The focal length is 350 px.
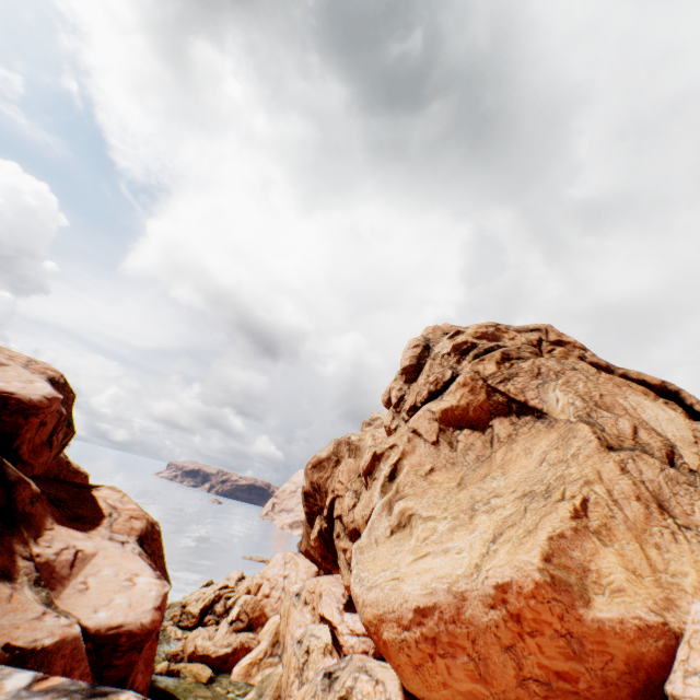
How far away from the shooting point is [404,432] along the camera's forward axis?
22531 mm

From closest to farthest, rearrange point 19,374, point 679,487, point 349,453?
point 679,487 < point 19,374 < point 349,453

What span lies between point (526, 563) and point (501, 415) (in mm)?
10822

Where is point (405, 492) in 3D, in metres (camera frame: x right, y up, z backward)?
(3.02, -7.80, -19.12)

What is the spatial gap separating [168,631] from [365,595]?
1611 inches

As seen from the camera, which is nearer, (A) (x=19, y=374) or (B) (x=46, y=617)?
(B) (x=46, y=617)

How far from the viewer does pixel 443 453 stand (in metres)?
21.2

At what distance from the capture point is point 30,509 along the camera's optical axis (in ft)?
62.7

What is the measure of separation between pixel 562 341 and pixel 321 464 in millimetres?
27361

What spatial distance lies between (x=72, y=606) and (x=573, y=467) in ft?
80.8

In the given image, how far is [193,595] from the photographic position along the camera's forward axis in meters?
50.0

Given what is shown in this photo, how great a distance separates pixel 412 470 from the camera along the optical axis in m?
20.3

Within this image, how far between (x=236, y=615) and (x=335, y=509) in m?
27.1

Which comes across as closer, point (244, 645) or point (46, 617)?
point (46, 617)

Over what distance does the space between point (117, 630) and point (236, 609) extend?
29905mm

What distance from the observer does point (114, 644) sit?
1623cm

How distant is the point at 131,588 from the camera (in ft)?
60.6

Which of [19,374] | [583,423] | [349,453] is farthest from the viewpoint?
[349,453]

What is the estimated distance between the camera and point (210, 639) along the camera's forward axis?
39875mm

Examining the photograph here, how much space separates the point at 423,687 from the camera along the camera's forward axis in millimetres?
12562

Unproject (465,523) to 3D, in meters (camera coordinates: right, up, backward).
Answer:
(5.28, -7.93, -16.02)

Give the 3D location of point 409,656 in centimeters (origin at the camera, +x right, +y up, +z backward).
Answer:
(217, -1117, -1274)

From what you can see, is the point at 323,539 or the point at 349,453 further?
the point at 349,453
